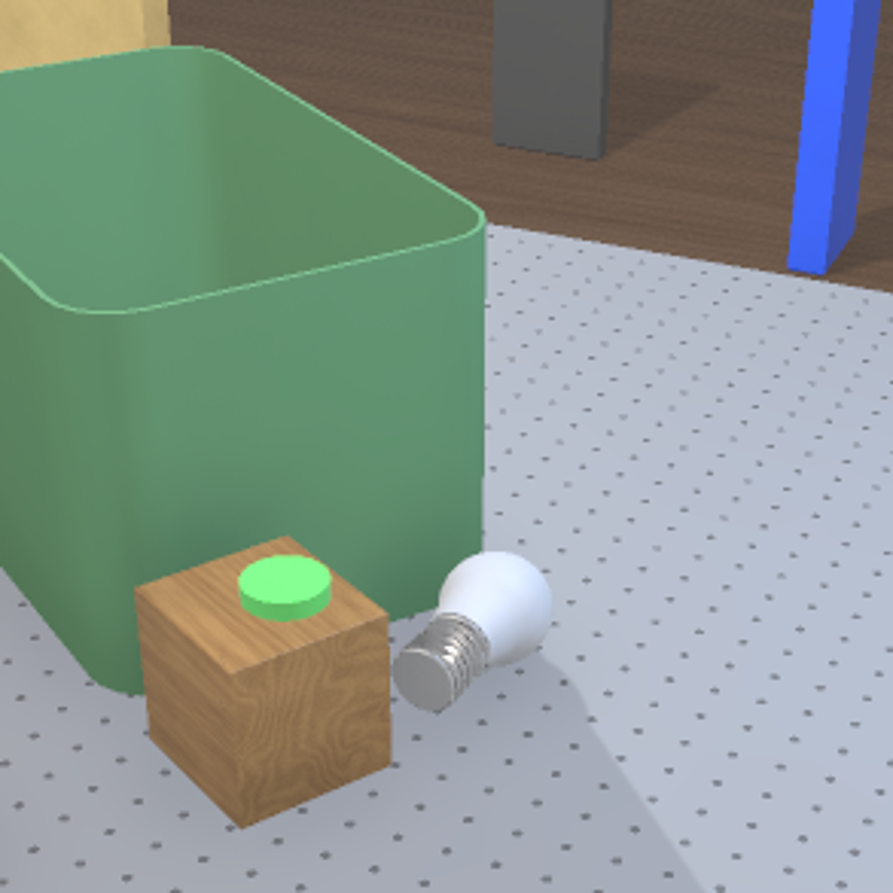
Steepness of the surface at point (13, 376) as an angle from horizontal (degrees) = 90
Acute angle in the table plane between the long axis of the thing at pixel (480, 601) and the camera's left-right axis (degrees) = 60
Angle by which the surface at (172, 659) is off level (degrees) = 90
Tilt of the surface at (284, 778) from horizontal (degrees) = 90
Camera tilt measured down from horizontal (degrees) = 28
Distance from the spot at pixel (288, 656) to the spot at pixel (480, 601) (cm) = 9.6
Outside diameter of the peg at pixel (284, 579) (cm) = 2.9
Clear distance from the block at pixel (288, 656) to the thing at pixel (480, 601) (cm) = 1.5
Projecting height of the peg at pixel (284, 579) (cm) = 0.7
